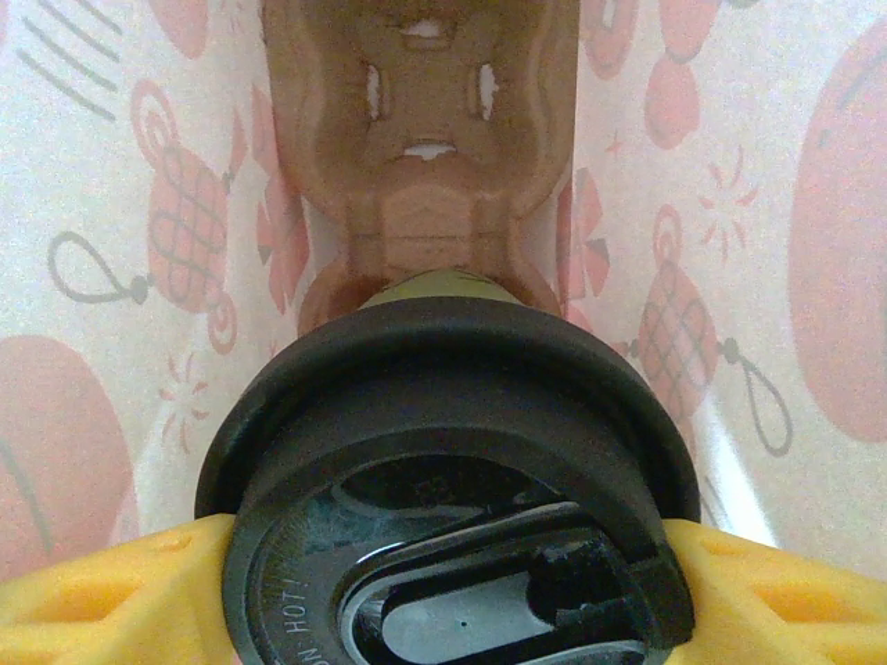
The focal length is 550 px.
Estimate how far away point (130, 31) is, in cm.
10.0
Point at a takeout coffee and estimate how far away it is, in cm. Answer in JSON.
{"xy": [444, 416], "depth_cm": 7.0}
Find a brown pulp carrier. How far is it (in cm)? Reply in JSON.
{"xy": [423, 125], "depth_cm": 21.3}
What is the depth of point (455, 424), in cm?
6.9
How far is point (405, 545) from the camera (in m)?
0.08
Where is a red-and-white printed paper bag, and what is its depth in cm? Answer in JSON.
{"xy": [111, 208], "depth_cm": 9.7}
